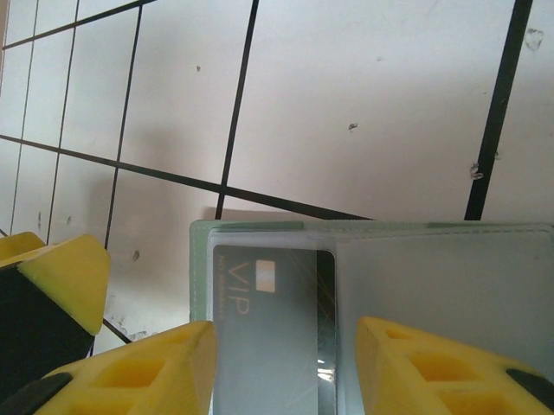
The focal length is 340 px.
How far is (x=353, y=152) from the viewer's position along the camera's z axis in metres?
0.12

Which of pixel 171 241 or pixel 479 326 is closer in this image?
pixel 479 326

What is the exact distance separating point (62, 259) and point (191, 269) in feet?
0.19

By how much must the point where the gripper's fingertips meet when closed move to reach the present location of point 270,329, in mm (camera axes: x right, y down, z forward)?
(-4, 5, 19)

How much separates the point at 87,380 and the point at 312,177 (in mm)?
90

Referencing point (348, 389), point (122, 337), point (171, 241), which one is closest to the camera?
point (348, 389)

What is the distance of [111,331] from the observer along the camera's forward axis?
212 millimetres

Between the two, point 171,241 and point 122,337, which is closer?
point 171,241

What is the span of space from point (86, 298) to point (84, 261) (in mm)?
16

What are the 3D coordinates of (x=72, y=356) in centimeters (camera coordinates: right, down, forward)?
(-6.7, 4.8, 11.1)

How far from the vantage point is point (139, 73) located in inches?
8.01

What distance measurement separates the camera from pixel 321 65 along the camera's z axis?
0.410 feet

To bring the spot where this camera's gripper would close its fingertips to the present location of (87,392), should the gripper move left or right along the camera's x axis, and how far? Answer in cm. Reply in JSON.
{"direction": "left", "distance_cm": 3.5}

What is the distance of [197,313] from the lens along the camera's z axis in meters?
0.15

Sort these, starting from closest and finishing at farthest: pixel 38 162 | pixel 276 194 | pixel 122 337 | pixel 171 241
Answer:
pixel 276 194
pixel 171 241
pixel 122 337
pixel 38 162

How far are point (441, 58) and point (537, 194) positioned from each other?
0.05 meters

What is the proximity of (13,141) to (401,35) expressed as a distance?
15.87 inches

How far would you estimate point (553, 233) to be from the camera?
82mm

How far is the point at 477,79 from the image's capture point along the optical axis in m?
0.09

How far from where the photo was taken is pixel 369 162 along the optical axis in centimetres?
11.2

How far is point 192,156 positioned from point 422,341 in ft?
0.43

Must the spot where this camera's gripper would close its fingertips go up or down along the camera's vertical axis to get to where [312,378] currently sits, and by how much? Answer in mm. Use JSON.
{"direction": "down", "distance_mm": 18}

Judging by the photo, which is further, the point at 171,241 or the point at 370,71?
the point at 171,241

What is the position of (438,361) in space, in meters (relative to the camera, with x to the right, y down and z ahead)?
(0.034, 0.031, 0.070)

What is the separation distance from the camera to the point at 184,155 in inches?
6.83

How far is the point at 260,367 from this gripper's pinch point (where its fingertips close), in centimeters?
2.9

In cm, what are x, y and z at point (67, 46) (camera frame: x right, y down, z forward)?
(-17.2, -13.5, 27.7)
